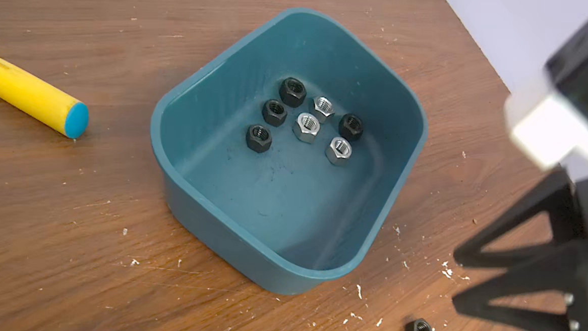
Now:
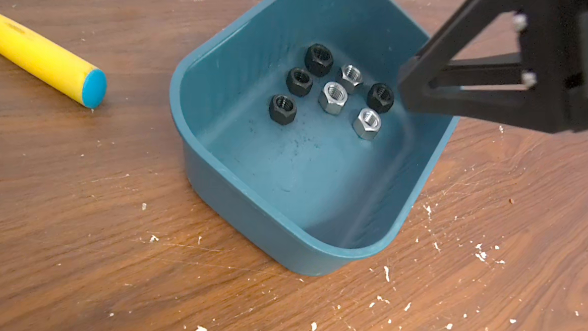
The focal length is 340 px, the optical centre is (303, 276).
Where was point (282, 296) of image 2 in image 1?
[259, 315]
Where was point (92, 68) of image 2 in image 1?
[74, 101]
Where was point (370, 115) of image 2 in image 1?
[341, 143]
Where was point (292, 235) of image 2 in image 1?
[267, 259]
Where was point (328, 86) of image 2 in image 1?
[301, 117]
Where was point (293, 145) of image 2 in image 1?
[269, 172]
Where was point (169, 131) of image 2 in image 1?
[149, 160]
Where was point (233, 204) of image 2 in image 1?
[212, 229]
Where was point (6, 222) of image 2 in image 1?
out of view
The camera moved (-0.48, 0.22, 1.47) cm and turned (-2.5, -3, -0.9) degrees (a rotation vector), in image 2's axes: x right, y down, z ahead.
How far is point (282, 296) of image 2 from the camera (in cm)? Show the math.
Same point in image 1: (259, 315)
Lens distortion: small
Without the rotation = (259, 315) rotated by (2.5, 3, 0.9) degrees = (277, 299)
Shift in x = 277 - 282 = -5 px, too small to triangulate
Depth ~ 25.1 cm
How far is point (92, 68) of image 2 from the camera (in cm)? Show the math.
Same point in image 1: (74, 101)
Lens distortion: small, but non-square pixels can throw off triangulation
Depth ~ 22.7 cm
